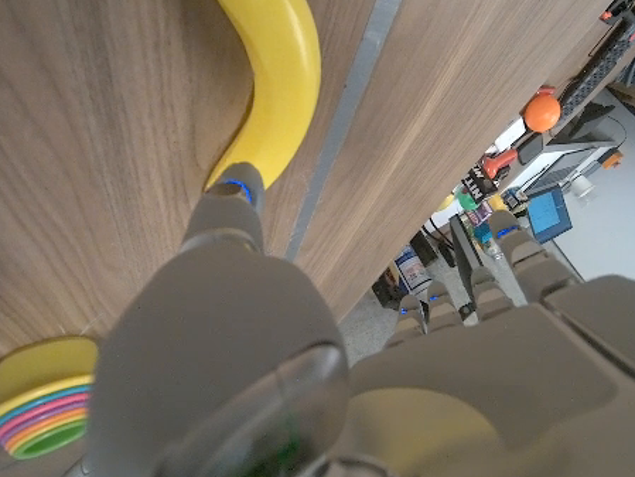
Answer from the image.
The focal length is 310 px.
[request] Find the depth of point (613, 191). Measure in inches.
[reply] 61.8 in
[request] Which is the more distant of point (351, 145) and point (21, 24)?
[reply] point (351, 145)
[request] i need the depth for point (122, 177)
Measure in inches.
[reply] 8.6 in
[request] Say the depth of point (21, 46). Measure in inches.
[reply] 6.0 in
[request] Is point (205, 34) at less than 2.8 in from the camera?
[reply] nope
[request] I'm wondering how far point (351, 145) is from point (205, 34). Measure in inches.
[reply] 5.6 in
